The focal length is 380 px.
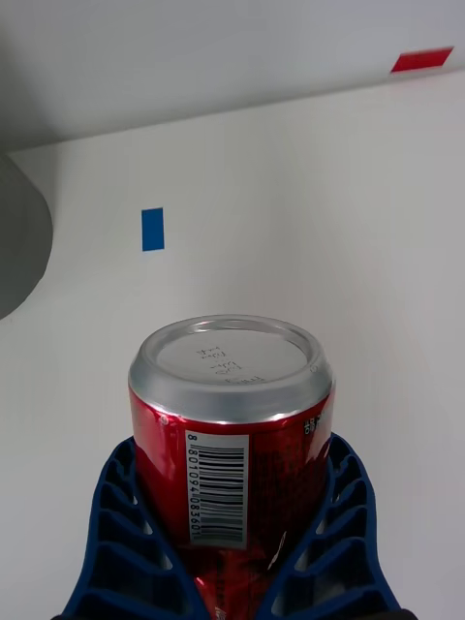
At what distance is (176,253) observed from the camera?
318 millimetres

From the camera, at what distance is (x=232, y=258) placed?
31.2 centimetres

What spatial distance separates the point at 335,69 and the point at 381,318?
0.213 m

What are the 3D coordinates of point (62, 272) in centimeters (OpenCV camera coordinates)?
(-14.2, -3.4, 32.6)

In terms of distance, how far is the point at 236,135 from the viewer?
334 mm

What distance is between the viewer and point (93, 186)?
1.113 ft

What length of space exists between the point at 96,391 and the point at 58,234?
14.2 cm

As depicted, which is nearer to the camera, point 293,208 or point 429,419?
point 429,419

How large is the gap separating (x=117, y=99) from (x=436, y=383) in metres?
0.343

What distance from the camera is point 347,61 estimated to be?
31.0 centimetres

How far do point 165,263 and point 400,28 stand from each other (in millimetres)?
256

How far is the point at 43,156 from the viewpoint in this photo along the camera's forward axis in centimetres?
35.2

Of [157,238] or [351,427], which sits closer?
[351,427]

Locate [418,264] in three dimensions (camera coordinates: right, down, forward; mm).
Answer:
(147, -37, 295)

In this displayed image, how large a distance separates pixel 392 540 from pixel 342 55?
36.8cm

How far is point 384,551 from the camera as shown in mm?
257

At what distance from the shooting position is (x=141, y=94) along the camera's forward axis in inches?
12.58

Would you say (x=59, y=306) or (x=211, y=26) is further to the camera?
(x=59, y=306)

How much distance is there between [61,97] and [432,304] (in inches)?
13.46

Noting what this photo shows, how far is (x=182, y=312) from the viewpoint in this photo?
307 millimetres

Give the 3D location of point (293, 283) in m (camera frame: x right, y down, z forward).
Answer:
(0.051, -0.023, 0.302)
